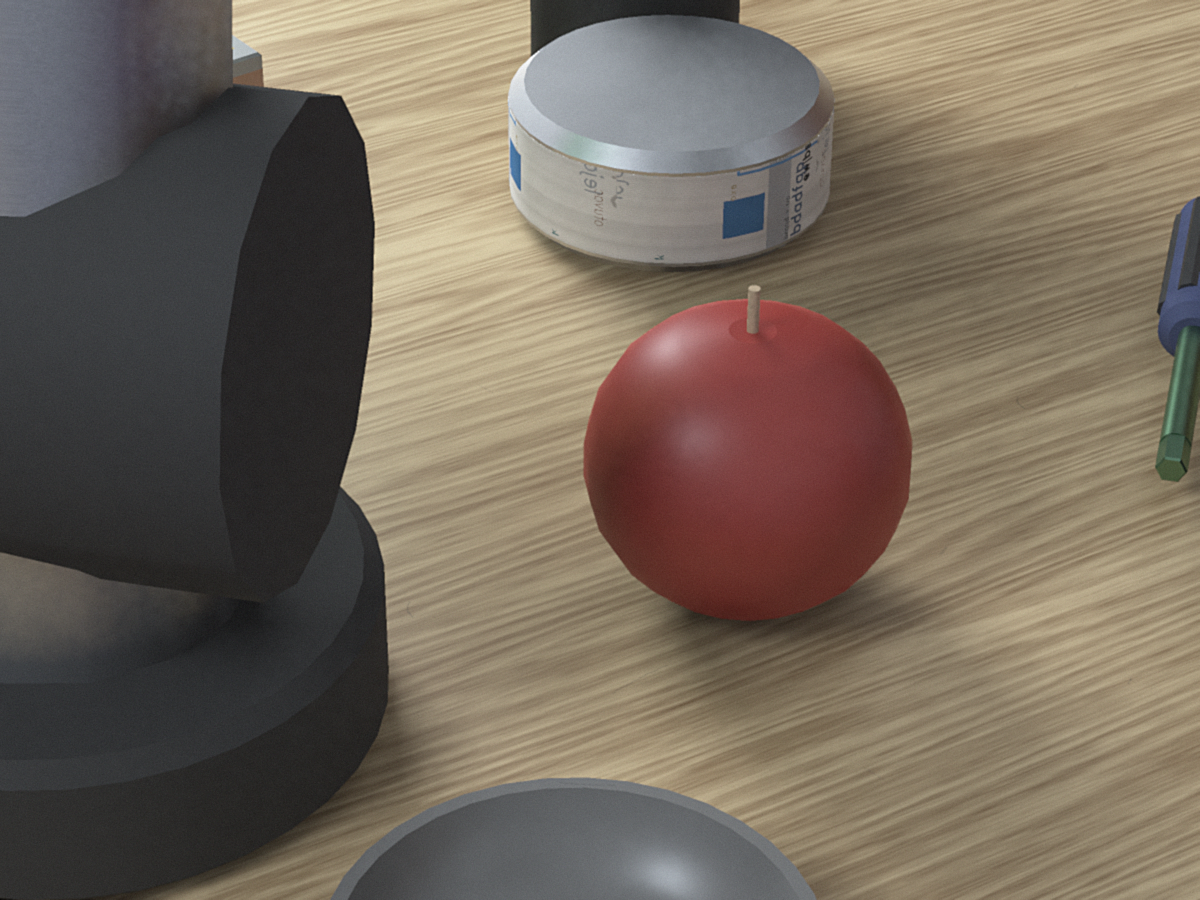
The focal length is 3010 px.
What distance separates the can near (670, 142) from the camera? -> 75.5 cm
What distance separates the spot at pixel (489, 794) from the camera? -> 57.1 cm
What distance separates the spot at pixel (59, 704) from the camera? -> 57.0 cm
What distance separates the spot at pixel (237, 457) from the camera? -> 53.0 cm
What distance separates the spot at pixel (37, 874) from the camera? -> 56.7 cm
